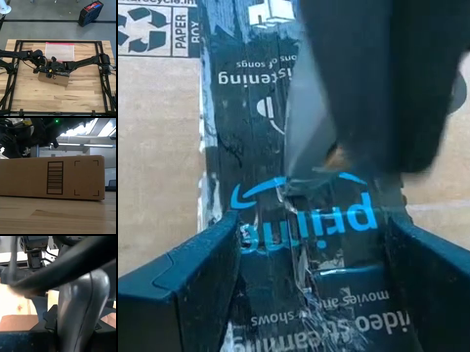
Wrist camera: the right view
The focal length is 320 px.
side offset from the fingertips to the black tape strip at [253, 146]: 1.9 cm left
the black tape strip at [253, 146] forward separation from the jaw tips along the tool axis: 2.3 cm
